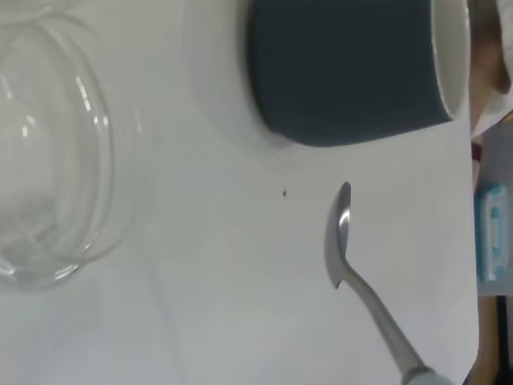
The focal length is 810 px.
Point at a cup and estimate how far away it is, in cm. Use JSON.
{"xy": [362, 52], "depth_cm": 36.1}
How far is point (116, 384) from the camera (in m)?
0.30
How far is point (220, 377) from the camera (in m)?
0.38
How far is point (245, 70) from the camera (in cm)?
39.7
